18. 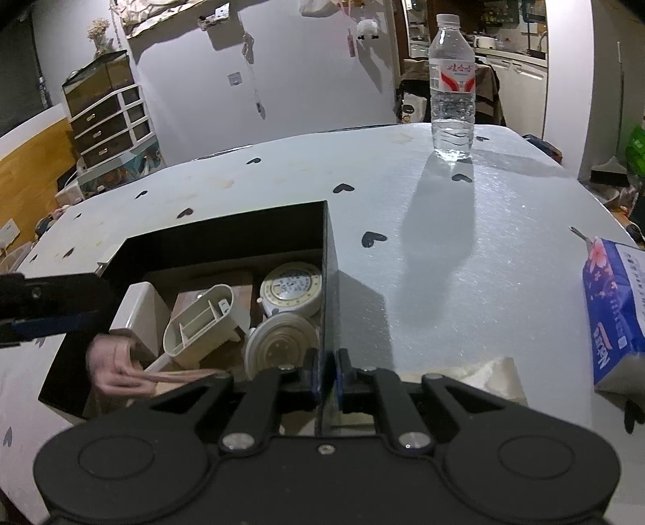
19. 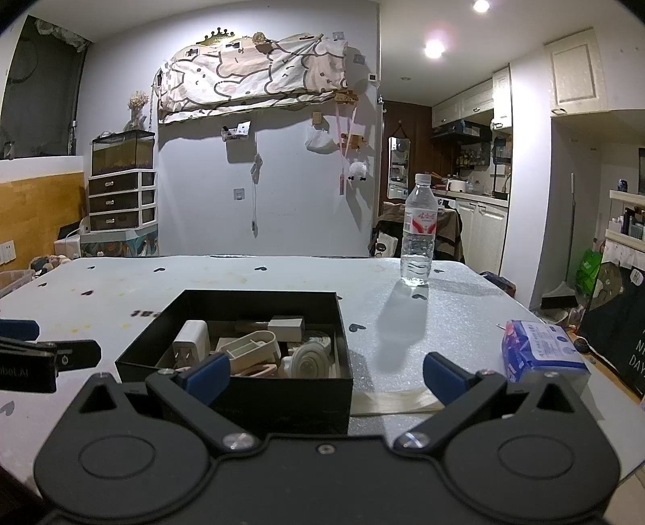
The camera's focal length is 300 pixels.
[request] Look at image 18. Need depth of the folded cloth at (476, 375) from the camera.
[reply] I'd say 16.2 cm.
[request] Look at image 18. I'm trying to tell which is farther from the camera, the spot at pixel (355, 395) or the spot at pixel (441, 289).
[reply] The spot at pixel (441, 289) is the farther one.
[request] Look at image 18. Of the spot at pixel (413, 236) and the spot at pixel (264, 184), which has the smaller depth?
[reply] The spot at pixel (413, 236), I think.
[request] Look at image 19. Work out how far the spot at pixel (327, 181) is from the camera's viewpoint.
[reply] The depth is 137.7 cm.
